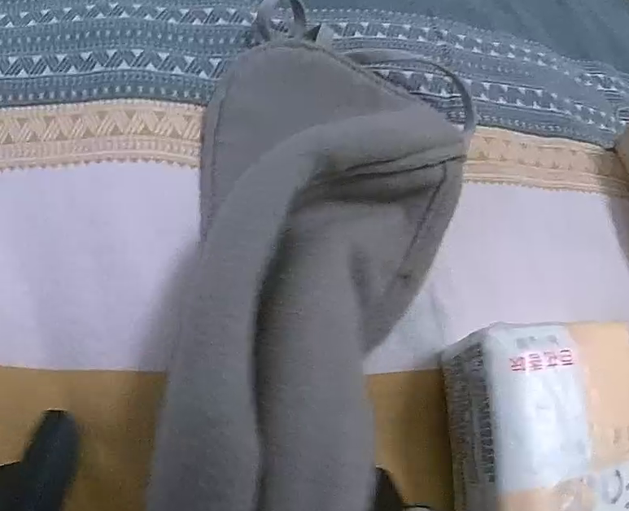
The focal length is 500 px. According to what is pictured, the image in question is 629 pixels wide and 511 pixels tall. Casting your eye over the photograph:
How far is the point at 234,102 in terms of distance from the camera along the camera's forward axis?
0.400 feet

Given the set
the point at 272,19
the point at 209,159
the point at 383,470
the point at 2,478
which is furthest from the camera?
the point at 272,19

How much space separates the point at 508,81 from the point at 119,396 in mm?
147

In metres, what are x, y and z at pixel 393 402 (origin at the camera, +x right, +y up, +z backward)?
(0.018, -0.030, -0.105)

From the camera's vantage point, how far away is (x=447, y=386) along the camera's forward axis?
106mm

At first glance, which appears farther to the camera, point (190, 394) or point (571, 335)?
point (571, 335)

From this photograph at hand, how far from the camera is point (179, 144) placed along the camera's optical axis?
0.118 metres

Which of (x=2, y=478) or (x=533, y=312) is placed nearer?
(x=2, y=478)

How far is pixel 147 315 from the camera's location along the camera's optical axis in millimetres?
100

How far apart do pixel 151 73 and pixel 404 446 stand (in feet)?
0.362

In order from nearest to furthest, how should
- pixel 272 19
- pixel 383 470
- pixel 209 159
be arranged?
pixel 383 470
pixel 209 159
pixel 272 19

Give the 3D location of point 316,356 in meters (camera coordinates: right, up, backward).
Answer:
(0.001, -0.018, -0.088)

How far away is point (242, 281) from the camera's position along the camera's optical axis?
0.090m

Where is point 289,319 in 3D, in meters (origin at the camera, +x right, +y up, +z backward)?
(-0.004, -0.011, -0.091)

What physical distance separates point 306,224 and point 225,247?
19 millimetres

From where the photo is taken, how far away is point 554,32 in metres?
0.178

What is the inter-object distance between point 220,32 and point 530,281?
108 millimetres

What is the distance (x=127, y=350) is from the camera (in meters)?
0.096

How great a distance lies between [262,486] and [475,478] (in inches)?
1.79

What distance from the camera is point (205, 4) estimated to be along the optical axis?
142 millimetres

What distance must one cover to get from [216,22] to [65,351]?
0.338 ft

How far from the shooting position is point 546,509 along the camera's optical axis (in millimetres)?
82

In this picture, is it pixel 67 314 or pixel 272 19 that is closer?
pixel 67 314
